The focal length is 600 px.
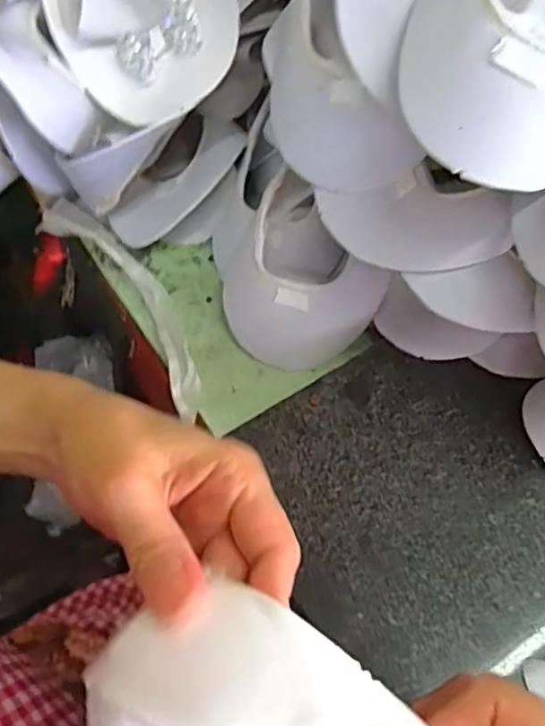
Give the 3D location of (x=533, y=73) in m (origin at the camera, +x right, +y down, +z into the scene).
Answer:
(0.111, -0.123, 0.257)

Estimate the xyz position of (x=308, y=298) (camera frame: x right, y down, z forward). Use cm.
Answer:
(2.6, -4.4, 41.8)

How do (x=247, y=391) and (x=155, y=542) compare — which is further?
(x=247, y=391)

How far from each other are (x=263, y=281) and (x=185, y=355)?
0.075m

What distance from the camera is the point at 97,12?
1.256 ft

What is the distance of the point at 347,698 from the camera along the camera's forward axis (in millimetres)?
183

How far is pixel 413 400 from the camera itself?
390mm

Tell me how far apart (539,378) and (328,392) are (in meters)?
0.140

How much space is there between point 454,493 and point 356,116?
22.4 cm

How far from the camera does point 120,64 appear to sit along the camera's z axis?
38.8 cm

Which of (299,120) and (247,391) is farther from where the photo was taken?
(247,391)

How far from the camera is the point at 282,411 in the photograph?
0.388 m

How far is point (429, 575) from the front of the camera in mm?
337

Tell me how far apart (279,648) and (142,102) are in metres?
0.329

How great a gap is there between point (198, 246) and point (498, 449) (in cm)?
27.2

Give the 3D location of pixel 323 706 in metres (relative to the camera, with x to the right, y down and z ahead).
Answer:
(0.016, 0.105, 0.180)

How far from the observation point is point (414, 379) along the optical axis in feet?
1.298

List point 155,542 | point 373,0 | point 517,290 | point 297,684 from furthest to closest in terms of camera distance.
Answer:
point 517,290, point 373,0, point 155,542, point 297,684

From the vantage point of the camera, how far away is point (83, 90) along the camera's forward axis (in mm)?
380

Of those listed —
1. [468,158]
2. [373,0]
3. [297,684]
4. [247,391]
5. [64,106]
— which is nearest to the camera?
[297,684]

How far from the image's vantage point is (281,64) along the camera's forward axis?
13.92 inches

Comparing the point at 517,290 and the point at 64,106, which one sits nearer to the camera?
the point at 517,290

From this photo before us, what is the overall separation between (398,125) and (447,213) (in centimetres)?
5.4
